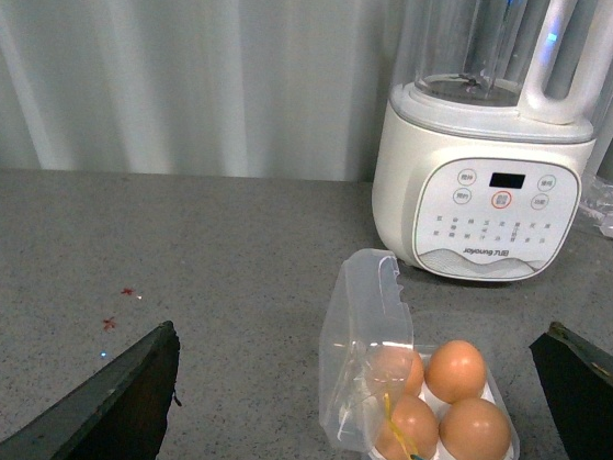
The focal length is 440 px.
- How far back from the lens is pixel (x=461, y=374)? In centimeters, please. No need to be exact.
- Around 31 cm
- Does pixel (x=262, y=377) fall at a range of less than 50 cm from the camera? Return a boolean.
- True
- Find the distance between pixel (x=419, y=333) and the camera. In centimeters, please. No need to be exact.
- Around 42 cm
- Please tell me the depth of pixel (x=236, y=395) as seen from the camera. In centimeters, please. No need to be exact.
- Around 34 cm
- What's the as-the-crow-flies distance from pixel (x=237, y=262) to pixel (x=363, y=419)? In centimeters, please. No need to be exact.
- Around 30 cm
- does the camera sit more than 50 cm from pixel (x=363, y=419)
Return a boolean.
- False
